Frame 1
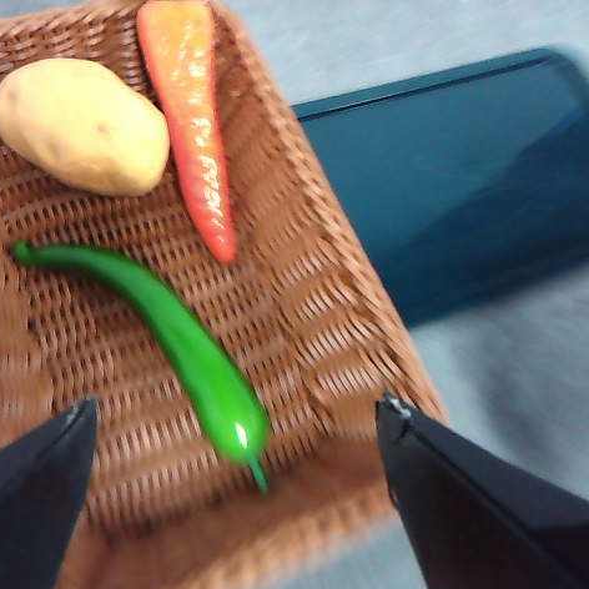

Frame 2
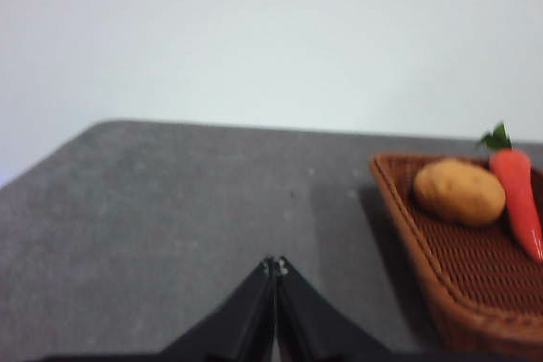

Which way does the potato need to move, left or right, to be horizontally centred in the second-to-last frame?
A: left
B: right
B
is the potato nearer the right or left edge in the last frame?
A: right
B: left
A
